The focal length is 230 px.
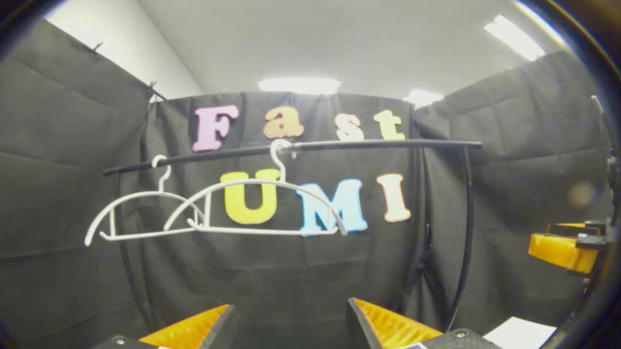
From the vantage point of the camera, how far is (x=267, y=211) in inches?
42.01

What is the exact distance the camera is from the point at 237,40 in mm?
1867

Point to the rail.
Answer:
(297, 146)

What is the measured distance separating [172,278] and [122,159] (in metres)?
0.832

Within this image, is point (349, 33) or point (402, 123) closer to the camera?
point (402, 123)

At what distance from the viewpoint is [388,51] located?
197.8 cm

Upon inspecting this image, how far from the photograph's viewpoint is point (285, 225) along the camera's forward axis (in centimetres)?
106.0

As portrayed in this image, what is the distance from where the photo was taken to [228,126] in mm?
1231

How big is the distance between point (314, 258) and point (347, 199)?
0.364m

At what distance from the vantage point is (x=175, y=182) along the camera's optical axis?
1086 millimetres

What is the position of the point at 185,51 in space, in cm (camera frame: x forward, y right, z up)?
(184.6, -133.3, 163.1)

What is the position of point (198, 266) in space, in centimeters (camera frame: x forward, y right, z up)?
(94.9, -57.2, -53.1)

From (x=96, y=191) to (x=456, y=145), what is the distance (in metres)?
1.455

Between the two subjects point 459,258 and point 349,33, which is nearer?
point 459,258

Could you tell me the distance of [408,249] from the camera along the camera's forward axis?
1.055 m

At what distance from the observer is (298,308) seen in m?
0.917

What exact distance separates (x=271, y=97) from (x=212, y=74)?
1754mm

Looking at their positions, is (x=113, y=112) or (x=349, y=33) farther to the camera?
(x=349, y=33)
